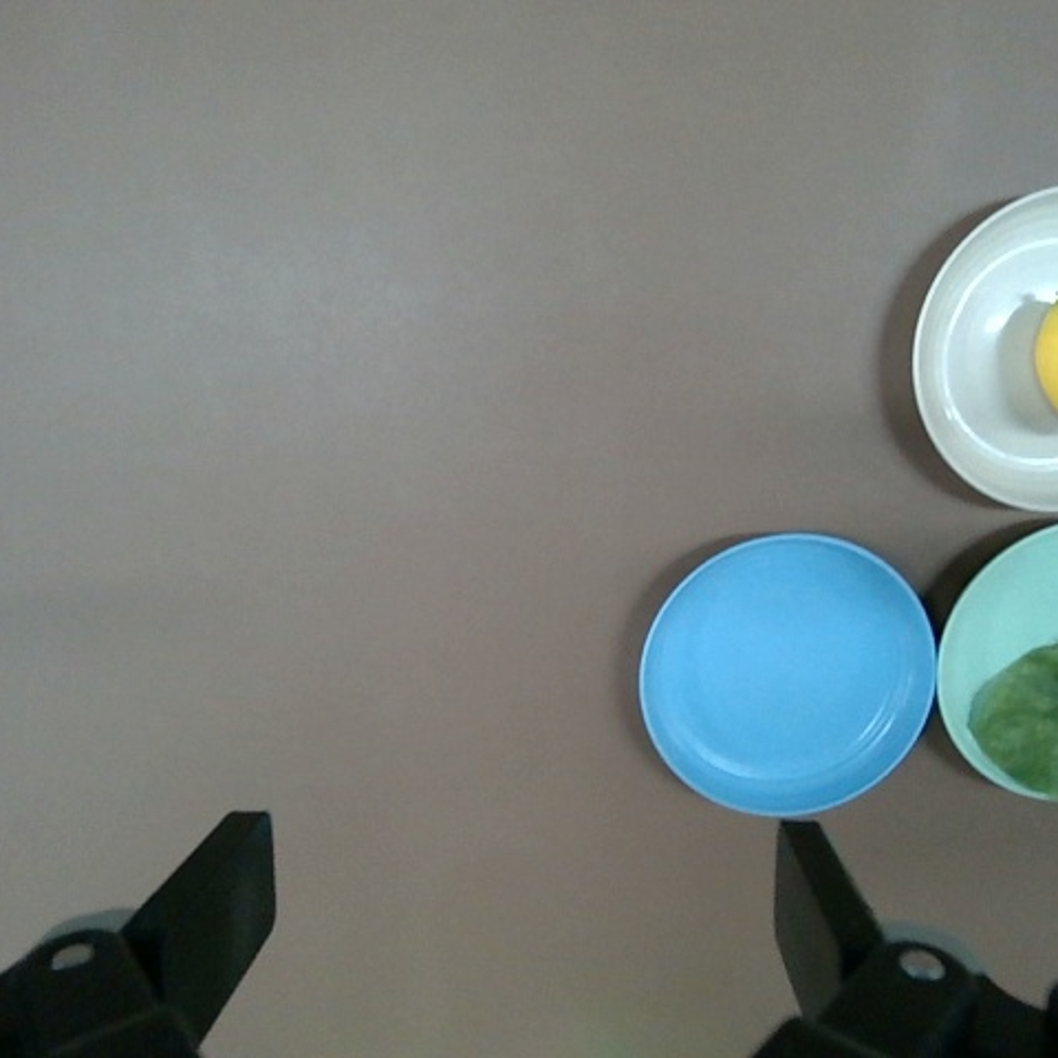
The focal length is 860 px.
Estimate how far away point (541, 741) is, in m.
0.601
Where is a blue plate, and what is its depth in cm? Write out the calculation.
Location: (790, 651)
Edges: (642, 675), (933, 675)
Size in the image = 933 − 642 = 291 px
Real size ≈ 19.5 cm
Distance from the camera = focal length × real size ÷ size in the image = 860 × 19.5 ÷ 291 = 57.6 cm
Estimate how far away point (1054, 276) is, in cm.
53.0
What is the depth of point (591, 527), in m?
0.570
